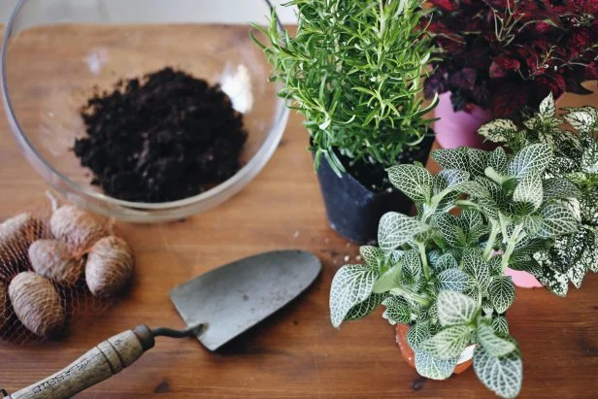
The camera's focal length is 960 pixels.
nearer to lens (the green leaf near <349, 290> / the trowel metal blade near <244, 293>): green leaf
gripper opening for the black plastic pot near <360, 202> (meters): 0.095
